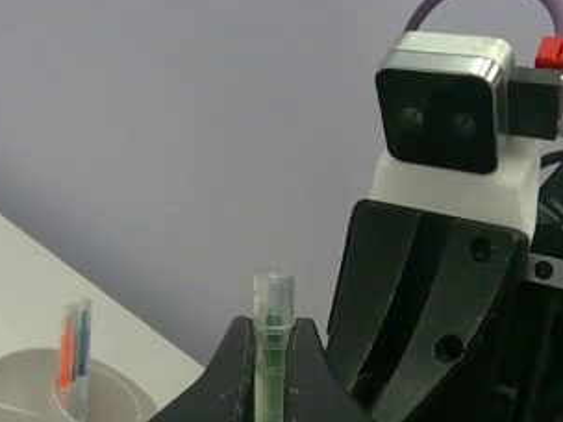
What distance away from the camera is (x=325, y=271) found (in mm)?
791

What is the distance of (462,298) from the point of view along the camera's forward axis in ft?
0.70

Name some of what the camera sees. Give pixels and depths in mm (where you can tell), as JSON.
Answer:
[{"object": "white round container", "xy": [21, 421], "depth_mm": 467}, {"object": "green pen", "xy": [271, 413]}, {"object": "blue pen", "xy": [82, 352], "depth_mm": 475}]

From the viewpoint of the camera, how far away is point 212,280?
0.83m

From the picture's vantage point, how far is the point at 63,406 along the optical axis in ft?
1.54

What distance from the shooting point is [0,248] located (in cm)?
77.5

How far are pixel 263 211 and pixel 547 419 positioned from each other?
49.6cm

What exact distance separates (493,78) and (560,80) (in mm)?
23

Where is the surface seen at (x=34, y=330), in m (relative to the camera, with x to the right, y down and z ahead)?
(-0.236, 0.114, 0.691)

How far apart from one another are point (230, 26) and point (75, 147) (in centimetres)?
22.9

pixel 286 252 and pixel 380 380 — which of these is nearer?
pixel 380 380

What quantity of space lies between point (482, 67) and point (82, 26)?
668 millimetres

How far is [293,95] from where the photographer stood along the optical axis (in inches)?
30.12

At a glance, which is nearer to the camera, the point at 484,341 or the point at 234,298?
the point at 484,341

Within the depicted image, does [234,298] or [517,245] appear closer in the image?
[517,245]

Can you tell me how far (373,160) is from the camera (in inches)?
29.78

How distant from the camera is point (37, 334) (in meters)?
0.69

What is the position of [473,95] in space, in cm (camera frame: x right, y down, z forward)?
(6.0, -3.6, 22.7)
